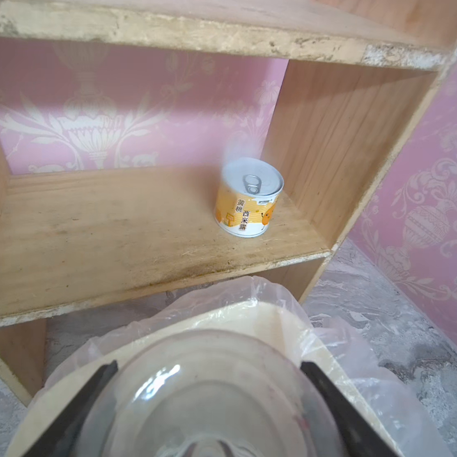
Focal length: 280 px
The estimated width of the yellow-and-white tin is 7cm.
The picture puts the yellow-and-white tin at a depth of 31cm.
